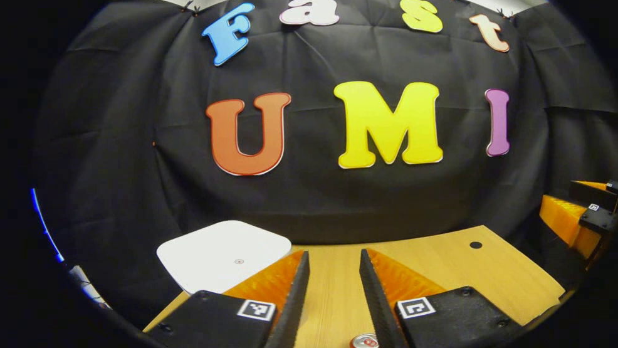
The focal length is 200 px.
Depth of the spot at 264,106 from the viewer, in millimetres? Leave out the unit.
615
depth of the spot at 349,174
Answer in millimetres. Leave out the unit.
608
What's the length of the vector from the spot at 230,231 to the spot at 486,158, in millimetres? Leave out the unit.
840
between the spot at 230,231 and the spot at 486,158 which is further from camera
spot at 486,158
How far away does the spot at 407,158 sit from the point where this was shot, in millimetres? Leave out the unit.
569
